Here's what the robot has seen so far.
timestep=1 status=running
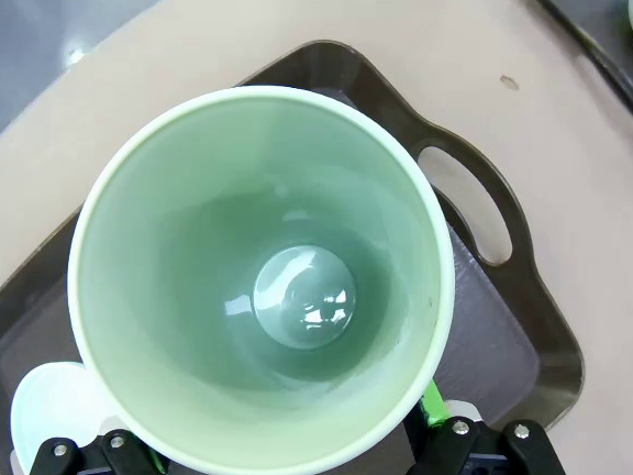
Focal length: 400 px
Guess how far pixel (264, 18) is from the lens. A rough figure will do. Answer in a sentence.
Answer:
Pixel (264, 18) is at a depth of 28 cm.
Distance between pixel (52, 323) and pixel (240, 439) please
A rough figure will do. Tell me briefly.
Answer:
Straight-line distance, pixel (52, 323) to pixel (240, 439): 24 cm.
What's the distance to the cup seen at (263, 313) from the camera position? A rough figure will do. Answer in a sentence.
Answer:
The range from the camera to the cup seen at (263, 313) is 20 cm.
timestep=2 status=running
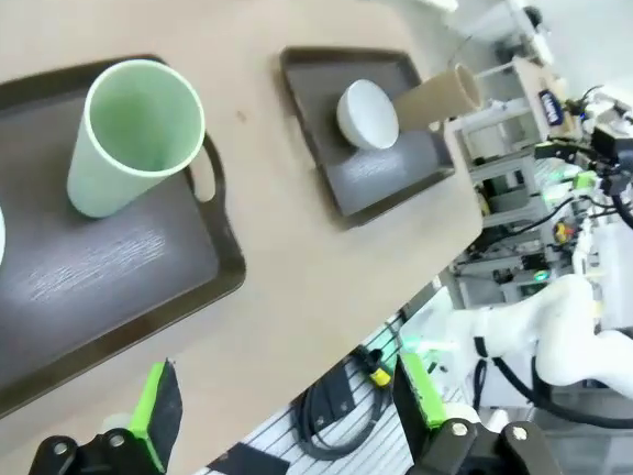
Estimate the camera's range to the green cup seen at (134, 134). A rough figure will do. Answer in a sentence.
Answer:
The distance between the camera and the green cup seen at (134, 134) comes out to 32 cm.
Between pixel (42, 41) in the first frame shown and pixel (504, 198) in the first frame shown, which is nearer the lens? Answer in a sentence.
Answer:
Of the two, pixel (504, 198) in the first frame shown and pixel (42, 41) in the first frame shown, the one nearest the camera is pixel (504, 198) in the first frame shown.
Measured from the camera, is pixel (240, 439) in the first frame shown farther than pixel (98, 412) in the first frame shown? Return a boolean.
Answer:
False
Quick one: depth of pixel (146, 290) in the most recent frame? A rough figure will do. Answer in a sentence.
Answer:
The distance between the lens and pixel (146, 290) in the most recent frame is 38 cm.
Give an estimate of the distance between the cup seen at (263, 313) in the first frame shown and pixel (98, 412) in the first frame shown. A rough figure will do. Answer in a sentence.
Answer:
Between the cup seen at (263, 313) in the first frame shown and pixel (98, 412) in the first frame shown, the distance is 12 cm.
